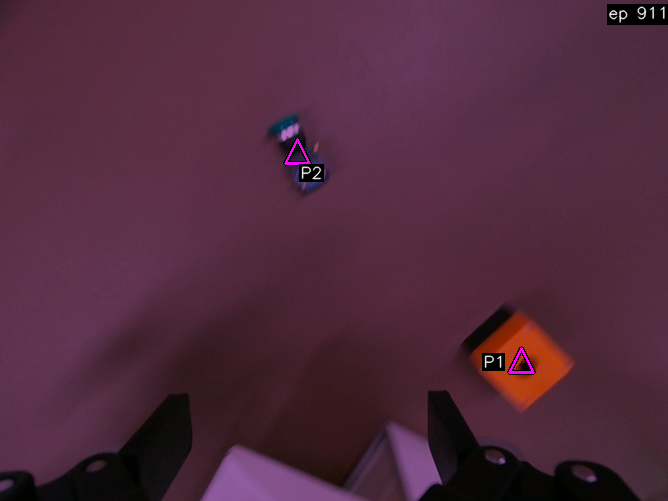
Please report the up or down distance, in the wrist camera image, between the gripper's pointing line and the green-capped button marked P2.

Jog 134 millimeters up.

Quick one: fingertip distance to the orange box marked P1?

Around 364 millimeters, I'd say.

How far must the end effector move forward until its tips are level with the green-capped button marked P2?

I'd say 282 millimeters.

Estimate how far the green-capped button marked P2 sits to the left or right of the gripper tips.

27 millimeters left or so.

